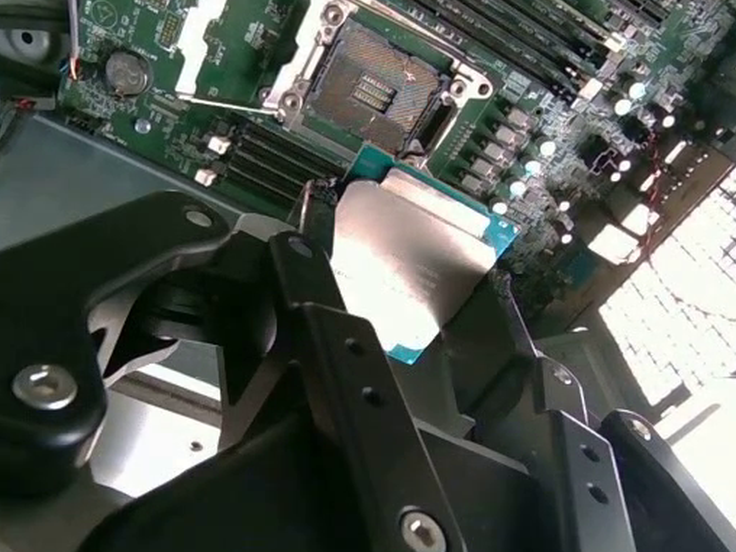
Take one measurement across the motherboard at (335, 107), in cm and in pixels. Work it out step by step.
Actual size ≈ 32.0 cm
Edge pixels: (63, 107), (681, 107)
Size in the image = 681 - 63 = 618 px
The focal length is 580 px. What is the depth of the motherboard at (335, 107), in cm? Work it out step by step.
Depth = focal length · actual size / size in the image = 580 · 32.0 / 618 = 30.0 cm
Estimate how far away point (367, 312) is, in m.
0.156
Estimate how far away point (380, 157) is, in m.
0.136
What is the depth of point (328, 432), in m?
0.074
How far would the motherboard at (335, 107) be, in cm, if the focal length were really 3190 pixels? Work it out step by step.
Depth = focal length · actual size / size in the image = 3190 · 32.0 / 618 = 165.2 cm
